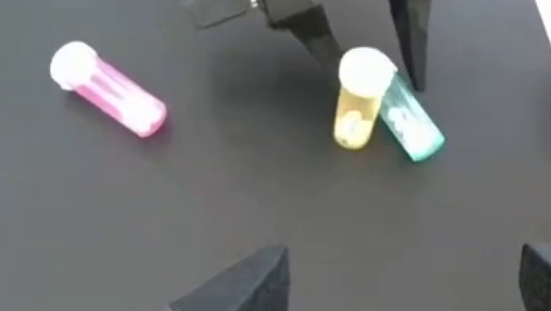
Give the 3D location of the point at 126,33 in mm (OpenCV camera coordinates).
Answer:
(-91, -76, 341)

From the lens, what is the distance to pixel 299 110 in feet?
1.023

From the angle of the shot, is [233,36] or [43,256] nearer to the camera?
[43,256]

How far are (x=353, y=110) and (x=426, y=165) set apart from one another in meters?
0.062

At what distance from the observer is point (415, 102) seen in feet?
0.967

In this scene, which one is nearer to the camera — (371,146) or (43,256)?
(43,256)

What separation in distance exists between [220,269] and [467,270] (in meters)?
0.130

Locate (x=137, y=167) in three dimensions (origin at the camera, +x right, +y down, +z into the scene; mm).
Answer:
(-74, 7, 294)

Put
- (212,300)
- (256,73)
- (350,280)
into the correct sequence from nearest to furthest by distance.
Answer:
(212,300), (350,280), (256,73)

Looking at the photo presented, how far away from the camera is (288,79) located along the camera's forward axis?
1.064 feet

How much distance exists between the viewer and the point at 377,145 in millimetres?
300

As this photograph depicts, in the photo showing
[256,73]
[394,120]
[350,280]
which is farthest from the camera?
[256,73]

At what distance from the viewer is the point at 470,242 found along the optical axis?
0.877 feet

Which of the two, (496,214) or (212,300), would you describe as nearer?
(212,300)

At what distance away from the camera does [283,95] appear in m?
0.318

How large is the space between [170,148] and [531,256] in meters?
0.234

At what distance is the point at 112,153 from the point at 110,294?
0.080m

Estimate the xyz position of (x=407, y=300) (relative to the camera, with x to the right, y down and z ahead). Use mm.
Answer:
(68, 75, 253)

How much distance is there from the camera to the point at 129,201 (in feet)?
0.929

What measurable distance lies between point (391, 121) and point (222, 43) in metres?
0.122

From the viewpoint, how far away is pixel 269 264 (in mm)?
93

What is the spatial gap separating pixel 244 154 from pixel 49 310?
123mm

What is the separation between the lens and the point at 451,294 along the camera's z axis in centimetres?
25.3
